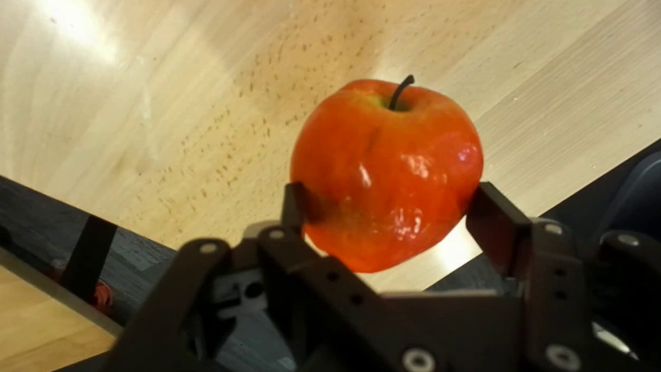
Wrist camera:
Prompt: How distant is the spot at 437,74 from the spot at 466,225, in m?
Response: That's roughly 0.096 m.

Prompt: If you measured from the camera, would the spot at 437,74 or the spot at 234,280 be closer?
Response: I'd say the spot at 234,280.

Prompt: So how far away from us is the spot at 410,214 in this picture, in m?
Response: I'd estimate 0.137 m.

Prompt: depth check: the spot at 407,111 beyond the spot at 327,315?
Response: Yes.

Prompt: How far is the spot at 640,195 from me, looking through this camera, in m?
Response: Estimated at 1.049 m.

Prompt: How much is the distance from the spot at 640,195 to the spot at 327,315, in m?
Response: 1.277 m

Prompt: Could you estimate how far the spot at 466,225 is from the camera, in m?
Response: Somewhere near 0.167 m.

